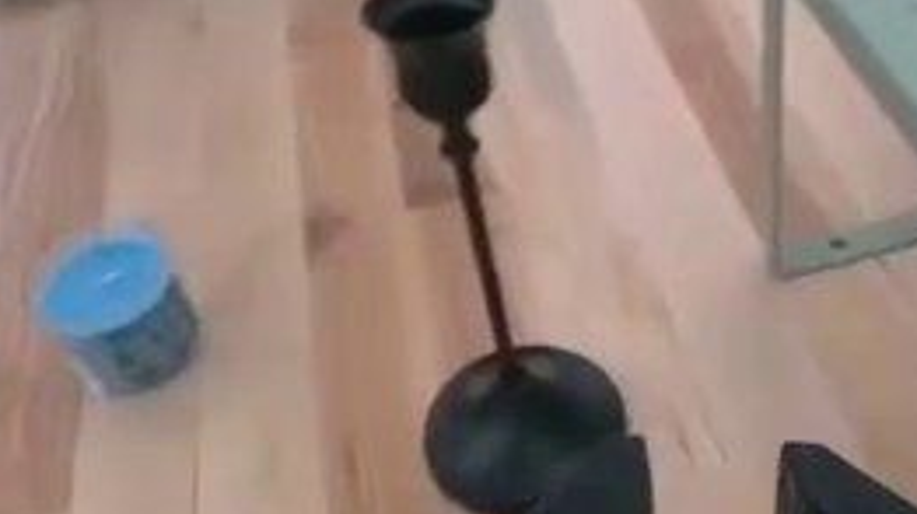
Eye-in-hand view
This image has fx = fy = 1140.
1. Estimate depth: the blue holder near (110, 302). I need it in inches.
~15.9 inches.
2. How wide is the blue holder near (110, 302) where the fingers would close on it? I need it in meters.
~0.043 meters.
